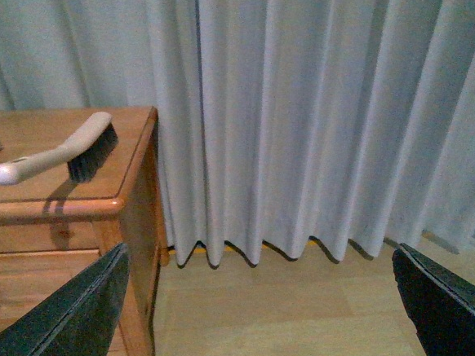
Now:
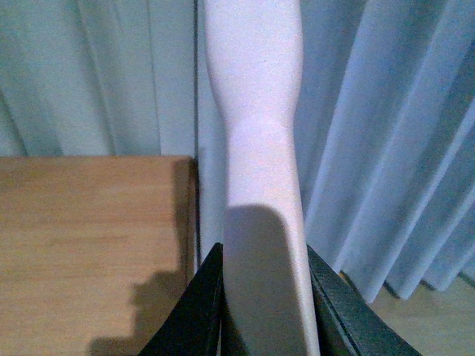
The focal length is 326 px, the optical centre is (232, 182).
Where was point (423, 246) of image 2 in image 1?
[380, 196]
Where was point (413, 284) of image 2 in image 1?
[380, 241]
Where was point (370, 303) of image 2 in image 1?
[343, 266]
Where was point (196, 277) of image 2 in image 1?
on the gripper
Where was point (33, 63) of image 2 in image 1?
[20, 24]
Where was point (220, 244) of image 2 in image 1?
on the gripper
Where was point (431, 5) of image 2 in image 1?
out of view
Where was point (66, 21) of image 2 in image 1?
out of view
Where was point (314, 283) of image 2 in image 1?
on the gripper
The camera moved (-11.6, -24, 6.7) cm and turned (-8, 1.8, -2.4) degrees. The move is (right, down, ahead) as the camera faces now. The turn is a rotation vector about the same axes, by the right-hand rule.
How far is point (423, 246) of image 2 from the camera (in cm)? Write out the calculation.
In image 1: (380, 196)
Lens distortion: small
With the camera's turn undone = (380, 196) rotated by (8, -1.8, 2.4) degrees = (368, 156)
Shift in y = 156 - 246 = -90 px
Pixels from centre = 156 - 182 = -26 px
Depth = (focal length * move down - pixels from centre * move ahead) / shift = (326 * (-24) - (-26) * 6.7) / (-90) = (-7824 - (-174.2)) / (-90) = -7649.8 / (-90) = 85.0 cm
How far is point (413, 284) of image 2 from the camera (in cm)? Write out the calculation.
In image 1: (380, 241)
Lens distortion: small
With the camera's turn undone = (380, 241) rotated by (8, -1.8, 2.4) degrees = (364, 200)
Shift in y = 200 - 284 = -84 px
Pixels from centre = 200 - 182 = 18 px
Depth = (focal length * move down - pixels from centre * move ahead) / shift = (326 * (-24) - 18 * 6.7) / (-84) = (-7824 - 120.6) / (-84) = -7944.6 / (-84) = 94.6 cm
